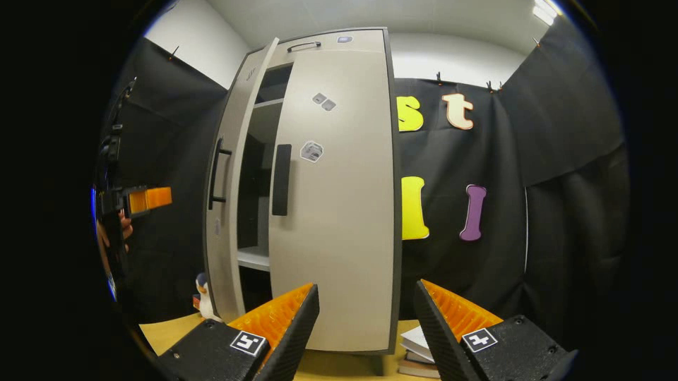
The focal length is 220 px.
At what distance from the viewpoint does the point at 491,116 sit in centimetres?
80.8

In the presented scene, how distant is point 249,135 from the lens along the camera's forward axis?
67.2 centimetres

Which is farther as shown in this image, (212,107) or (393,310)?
(212,107)

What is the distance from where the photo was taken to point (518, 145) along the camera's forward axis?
0.75 meters

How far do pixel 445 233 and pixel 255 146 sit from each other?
33.40 inches

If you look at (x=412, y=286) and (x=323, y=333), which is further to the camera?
(x=412, y=286)

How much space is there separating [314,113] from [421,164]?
0.57 meters

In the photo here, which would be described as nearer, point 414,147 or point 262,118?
point 262,118

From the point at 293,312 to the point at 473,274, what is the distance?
3.197 ft

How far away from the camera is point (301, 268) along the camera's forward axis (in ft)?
1.25

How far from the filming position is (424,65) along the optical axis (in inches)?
34.84

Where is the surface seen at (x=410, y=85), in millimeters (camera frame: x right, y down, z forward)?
(333, -609, 886)

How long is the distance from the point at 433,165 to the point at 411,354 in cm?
78.8

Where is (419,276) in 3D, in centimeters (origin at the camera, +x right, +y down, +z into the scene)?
(34.1, 41.5, 79.6)

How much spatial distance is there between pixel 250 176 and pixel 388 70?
1.903 ft

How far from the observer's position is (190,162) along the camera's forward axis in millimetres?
681

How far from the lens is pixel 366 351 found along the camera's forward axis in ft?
1.05

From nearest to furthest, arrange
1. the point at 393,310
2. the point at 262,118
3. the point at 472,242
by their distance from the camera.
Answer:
the point at 393,310 → the point at 262,118 → the point at 472,242

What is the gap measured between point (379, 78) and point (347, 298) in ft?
1.75

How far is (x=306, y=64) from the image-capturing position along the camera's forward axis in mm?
457

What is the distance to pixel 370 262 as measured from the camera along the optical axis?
36.3cm

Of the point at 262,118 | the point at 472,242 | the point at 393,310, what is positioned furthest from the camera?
the point at 472,242

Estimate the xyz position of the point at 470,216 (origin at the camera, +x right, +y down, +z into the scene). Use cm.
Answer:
(56.1, 11.4, 78.9)
